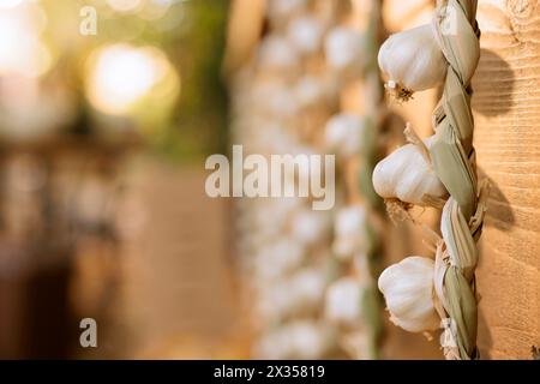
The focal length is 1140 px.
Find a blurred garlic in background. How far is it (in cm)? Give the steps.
Position in the image: (351, 232)
Edge pixels: (347, 258), (353, 205)
Apparent size = sqrt((353 - 347)**2 + (258 - 205)**2) = 53 px
Physical size ~ 5.0 cm
Depth = focal length * physical size / apparent size = 1140 * 5.0 / 53 = 107.5 cm
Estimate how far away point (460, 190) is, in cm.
72.3
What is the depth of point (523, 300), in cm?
78.6
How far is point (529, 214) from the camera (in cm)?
77.1
